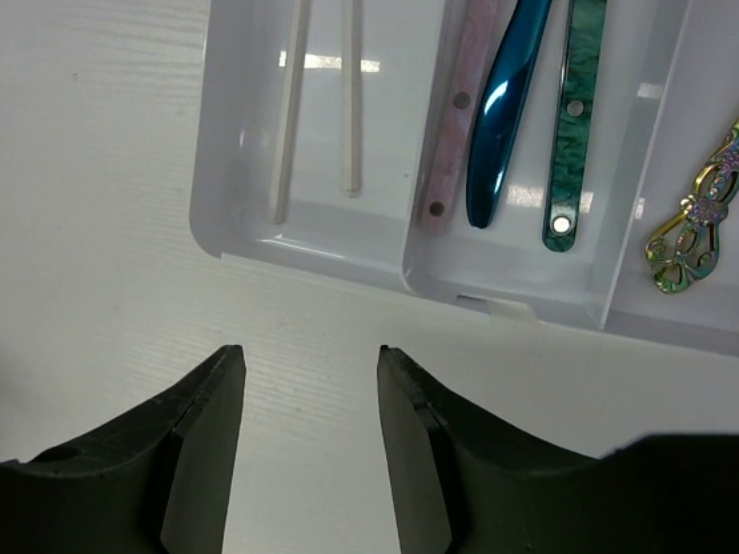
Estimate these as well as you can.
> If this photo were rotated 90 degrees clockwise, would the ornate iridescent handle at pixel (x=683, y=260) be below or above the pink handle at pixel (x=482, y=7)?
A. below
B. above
A.
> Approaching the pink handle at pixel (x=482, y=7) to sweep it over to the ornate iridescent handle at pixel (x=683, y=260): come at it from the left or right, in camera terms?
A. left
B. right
A.
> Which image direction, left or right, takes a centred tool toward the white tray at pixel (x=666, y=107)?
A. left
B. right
B.
